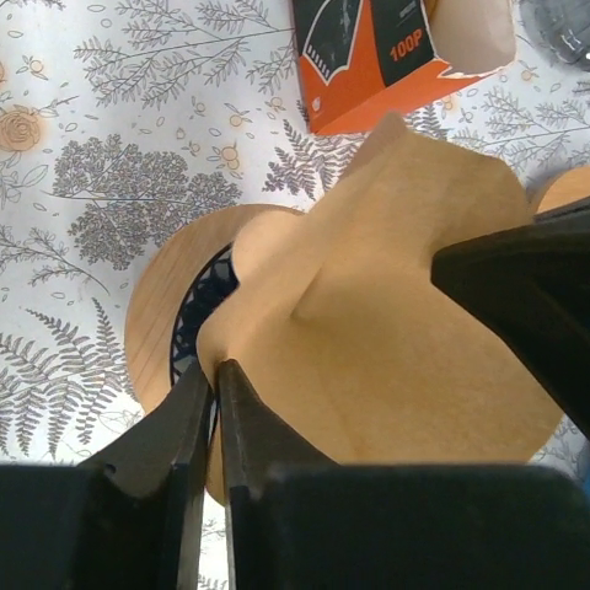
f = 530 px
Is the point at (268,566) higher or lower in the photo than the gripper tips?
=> lower
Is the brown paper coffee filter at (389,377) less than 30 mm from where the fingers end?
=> no
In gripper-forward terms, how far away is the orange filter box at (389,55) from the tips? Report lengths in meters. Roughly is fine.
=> 0.20 m
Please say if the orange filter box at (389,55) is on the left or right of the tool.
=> right
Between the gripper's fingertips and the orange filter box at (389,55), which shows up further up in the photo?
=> the orange filter box at (389,55)
